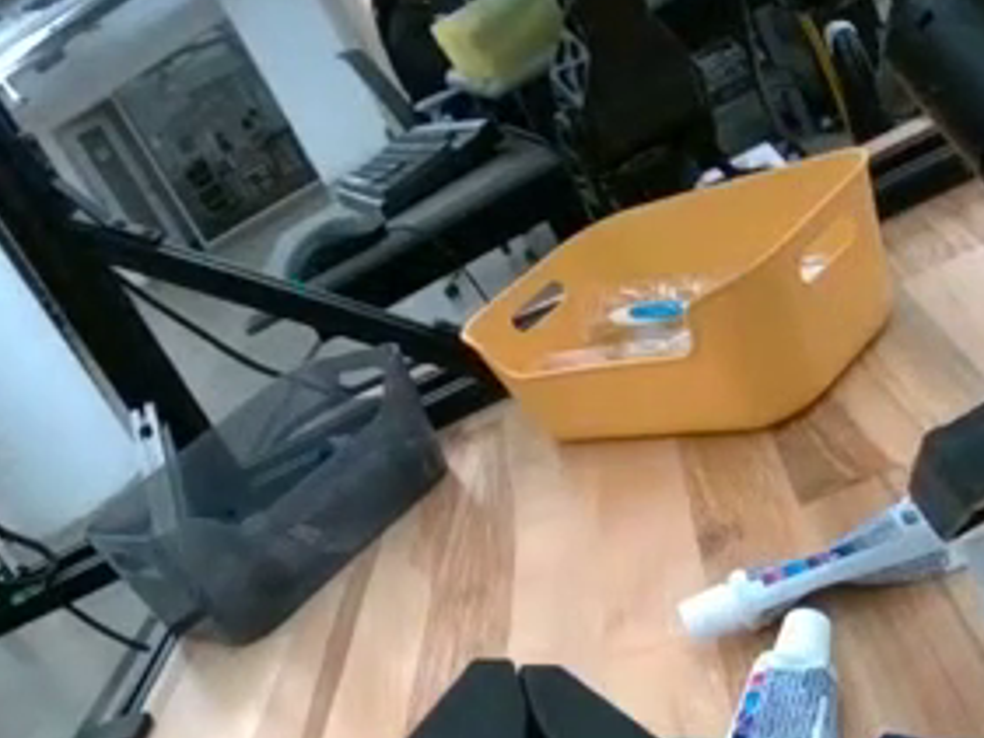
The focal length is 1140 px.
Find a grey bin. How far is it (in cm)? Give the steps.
Location: (236, 529)
Edges: (144, 598), (419, 400)
Size in the image = sqrt((419 - 144)^2 + (598 - 400)^2) = 339 px
True size: about 20.2 cm
Distance from the camera = focal length * true size / size in the image = 1140 * 20.2 / 339 = 67.9 cm
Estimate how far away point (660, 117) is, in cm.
66.4
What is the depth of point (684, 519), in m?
0.506
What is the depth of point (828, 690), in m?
0.343
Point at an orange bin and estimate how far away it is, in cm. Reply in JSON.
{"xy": [765, 313], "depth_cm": 49.4}
